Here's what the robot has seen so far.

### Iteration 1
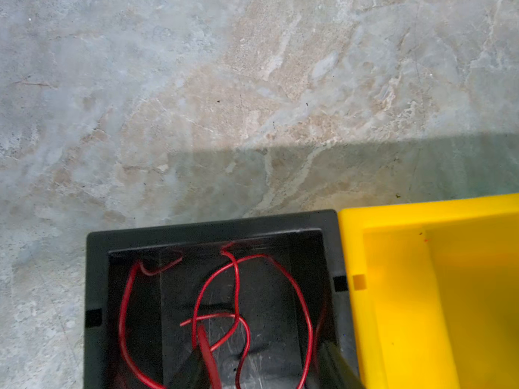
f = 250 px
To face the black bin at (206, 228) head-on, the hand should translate 2.6 cm left and 2.6 cm up.

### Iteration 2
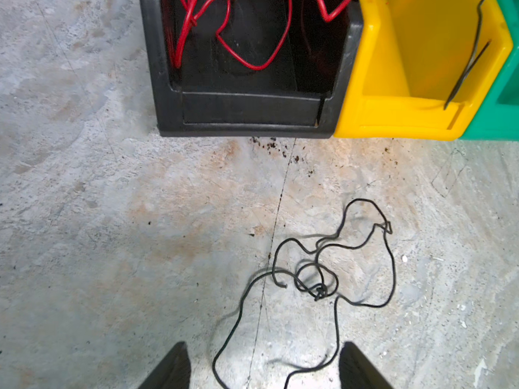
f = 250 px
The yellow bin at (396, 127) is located 17.4 cm from the end effector's fingertips.
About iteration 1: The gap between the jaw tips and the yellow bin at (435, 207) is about 11.5 cm.
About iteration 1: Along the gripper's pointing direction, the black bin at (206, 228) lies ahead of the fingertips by 4.2 cm.
